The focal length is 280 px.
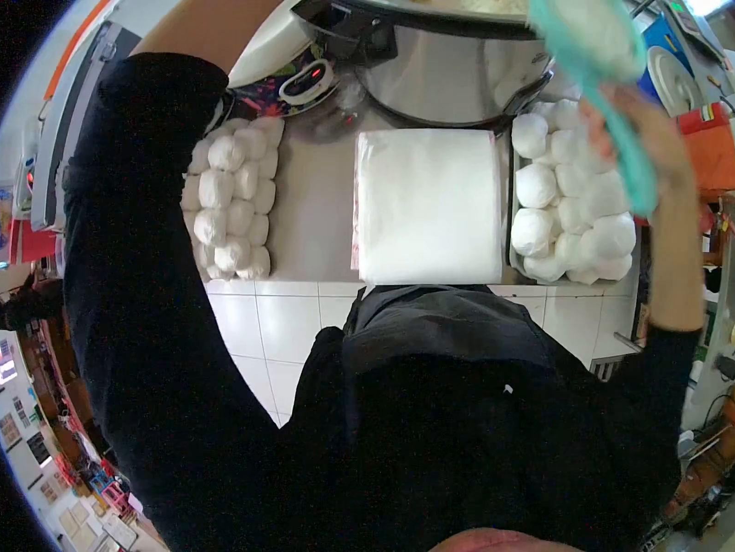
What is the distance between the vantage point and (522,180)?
1.398 feet

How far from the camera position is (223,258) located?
0.506m

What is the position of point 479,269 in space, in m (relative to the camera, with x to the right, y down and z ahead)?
(0.205, -0.013, 0.491)

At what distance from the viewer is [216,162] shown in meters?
0.450

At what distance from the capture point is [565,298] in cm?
121.3

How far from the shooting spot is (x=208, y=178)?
45.1cm

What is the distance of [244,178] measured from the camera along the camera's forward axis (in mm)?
469

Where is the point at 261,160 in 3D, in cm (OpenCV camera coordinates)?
(-21.1, -22.3, 49.3)

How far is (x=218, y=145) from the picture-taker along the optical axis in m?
0.434

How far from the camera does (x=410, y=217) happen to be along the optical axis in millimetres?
509

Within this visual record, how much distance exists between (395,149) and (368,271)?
238 millimetres

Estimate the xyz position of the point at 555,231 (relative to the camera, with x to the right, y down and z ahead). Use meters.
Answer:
(0.327, -0.082, 0.414)

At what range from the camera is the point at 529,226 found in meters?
0.414
